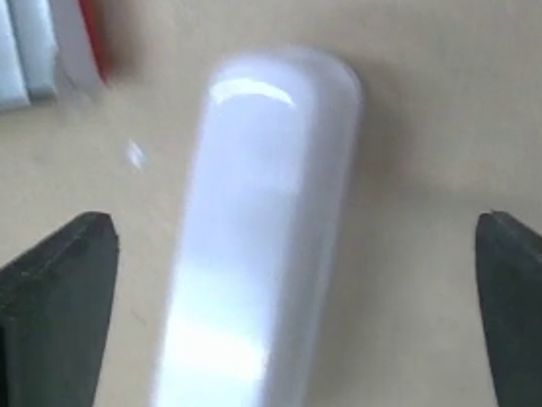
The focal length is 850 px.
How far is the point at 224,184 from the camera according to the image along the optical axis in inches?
7.39

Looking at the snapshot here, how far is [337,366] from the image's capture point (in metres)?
0.23

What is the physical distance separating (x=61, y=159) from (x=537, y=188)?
0.428 feet

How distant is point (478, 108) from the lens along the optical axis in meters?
0.20

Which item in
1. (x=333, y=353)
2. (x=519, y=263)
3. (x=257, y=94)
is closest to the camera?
(x=519, y=263)

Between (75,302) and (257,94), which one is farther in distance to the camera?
(257,94)

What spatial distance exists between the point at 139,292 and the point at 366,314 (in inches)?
2.58

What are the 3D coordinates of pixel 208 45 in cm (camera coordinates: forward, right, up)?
(22.2, -1.6, 4.1)

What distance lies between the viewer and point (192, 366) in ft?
0.65

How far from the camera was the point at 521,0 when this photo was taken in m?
0.19

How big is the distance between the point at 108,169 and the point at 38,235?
3.3cm

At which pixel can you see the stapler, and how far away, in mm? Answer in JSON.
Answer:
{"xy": [257, 265], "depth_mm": 187}

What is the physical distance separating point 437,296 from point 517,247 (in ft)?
0.32

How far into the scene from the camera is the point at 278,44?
0.707ft

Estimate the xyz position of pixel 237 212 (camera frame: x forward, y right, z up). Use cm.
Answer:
(18.7, -0.7, -0.2)

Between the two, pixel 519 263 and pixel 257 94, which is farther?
pixel 257 94

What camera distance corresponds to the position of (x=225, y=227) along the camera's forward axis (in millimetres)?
189

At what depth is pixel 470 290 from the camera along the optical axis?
213mm
